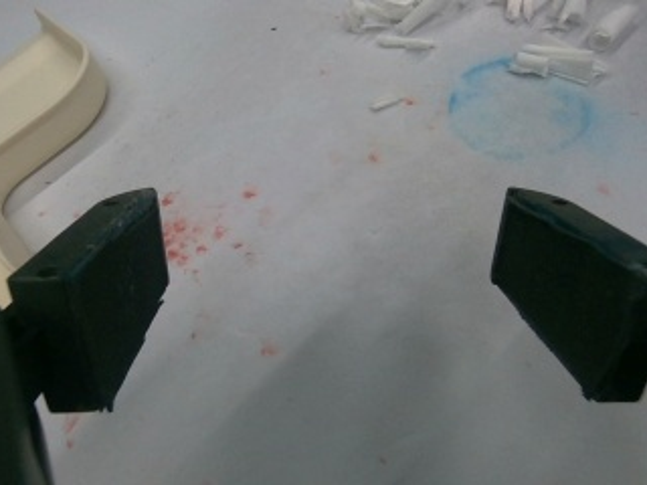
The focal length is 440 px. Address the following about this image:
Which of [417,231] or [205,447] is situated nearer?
[205,447]

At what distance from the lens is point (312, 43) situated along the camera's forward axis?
0.640 ft

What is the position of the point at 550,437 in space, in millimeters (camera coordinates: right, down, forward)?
(53, 46, 104)

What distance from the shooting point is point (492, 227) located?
0.13 m

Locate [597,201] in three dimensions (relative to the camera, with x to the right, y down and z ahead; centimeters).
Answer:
(8.1, -1.2, 13.2)

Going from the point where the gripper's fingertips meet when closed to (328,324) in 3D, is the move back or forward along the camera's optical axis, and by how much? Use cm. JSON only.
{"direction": "forward", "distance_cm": 1.9}

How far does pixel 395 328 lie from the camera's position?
0.405ft

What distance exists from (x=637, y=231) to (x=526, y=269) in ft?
0.20

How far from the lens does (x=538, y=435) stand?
104mm

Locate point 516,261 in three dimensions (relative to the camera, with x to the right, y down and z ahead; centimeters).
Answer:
(3.9, 0.4, 8.9)

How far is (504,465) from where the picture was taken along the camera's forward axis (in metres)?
0.10

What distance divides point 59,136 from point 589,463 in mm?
213

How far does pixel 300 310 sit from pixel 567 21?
153 millimetres

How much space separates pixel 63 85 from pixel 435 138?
0.18 m

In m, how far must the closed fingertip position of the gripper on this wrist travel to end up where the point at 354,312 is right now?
0.03

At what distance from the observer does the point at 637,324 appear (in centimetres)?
6.9

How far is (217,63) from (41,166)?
90 mm

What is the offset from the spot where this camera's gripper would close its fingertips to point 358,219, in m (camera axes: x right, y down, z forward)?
(0.011, -0.003, 0.036)

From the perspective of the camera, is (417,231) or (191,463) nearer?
(191,463)

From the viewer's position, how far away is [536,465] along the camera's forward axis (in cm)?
10.1

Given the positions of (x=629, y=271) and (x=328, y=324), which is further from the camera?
(x=328, y=324)

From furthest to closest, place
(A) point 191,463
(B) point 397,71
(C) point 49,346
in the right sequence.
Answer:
(B) point 397,71 → (A) point 191,463 → (C) point 49,346

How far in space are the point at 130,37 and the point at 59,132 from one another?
7.8cm

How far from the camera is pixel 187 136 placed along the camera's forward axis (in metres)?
0.18

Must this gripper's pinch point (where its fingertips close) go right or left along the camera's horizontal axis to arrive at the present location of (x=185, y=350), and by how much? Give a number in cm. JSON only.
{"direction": "left", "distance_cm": 4.2}

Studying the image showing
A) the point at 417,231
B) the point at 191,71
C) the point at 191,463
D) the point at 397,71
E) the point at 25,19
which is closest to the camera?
the point at 191,463

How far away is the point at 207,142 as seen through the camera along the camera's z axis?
6.88 inches
